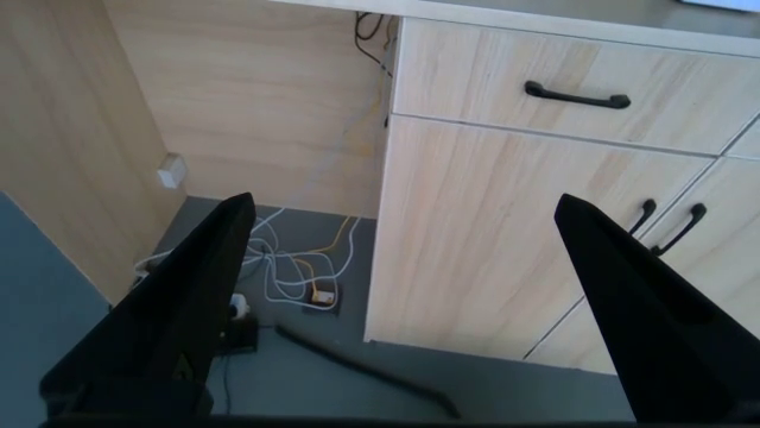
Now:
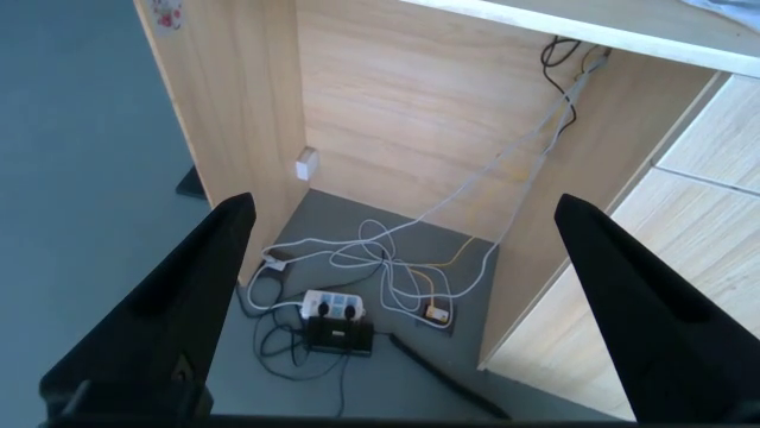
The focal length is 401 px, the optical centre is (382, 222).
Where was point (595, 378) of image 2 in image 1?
[455, 327]
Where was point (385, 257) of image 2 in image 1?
[266, 251]
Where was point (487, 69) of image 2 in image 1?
[310, 50]
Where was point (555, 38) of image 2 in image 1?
[356, 13]
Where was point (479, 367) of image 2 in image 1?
[365, 340]
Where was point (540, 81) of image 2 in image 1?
[360, 54]
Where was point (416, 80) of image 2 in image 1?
[249, 70]
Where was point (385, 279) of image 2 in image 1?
[269, 273]
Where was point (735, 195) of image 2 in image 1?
[465, 129]
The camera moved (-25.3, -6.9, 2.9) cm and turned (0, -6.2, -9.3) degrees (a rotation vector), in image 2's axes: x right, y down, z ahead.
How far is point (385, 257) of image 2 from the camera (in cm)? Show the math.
In image 1: (266, 251)
Lens distortion: small
With the camera's turn undone = (266, 251) rotated by (0, 6.2, 9.3) degrees = (309, 235)
Disparity in x = 309 - 385 = -76 px
Pixels from centre = 309 - 382 = -73 px
Depth = (focal length × move right - pixels from centre × move ahead) / disparity = (401 × (-25.3) - (-73) × 2.9) / (-76) = (-10145.3 - (-211.7)) / (-76) = -9933.6 / (-76) = 130.7 cm
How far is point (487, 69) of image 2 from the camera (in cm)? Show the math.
In image 1: (310, 50)
Lens distortion: small
With the camera's turn undone = (310, 50) rotated by (0, 6.2, 9.3) degrees = (382, 46)
Disparity in x = 382 - 487 = -105 px
Pixels from centre = 382 - 382 = 0 px
Depth = (focal length × move right - pixels from centre × move ahead) / disparity = (401 × (-25.3) - 0 × 2.9) / (-105) = (-10145.3 - 0) / (-105) = -10145.3 / (-105) = 96.6 cm
